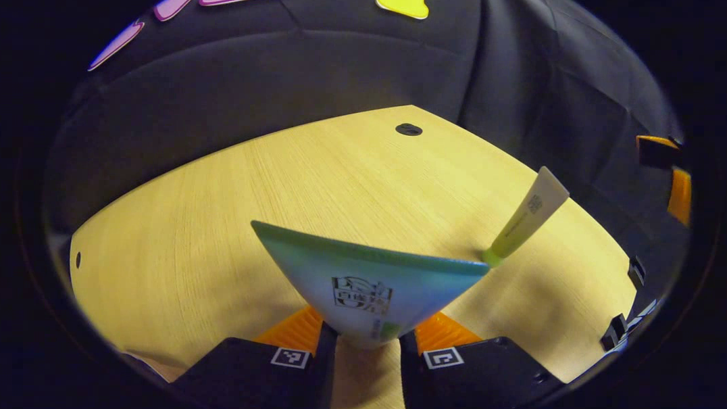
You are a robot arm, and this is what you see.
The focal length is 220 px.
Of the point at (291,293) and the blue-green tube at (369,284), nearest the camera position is the blue-green tube at (369,284).
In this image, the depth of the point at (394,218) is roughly 27 centimeters.
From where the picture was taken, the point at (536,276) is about 21 centimeters away.
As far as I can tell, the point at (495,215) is 28 centimeters from the camera.
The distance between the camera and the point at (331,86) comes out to 34 centimeters.
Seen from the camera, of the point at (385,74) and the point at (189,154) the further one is the point at (385,74).
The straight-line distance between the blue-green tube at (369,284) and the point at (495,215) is 30 centimeters.
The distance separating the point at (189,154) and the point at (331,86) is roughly 29 centimeters.
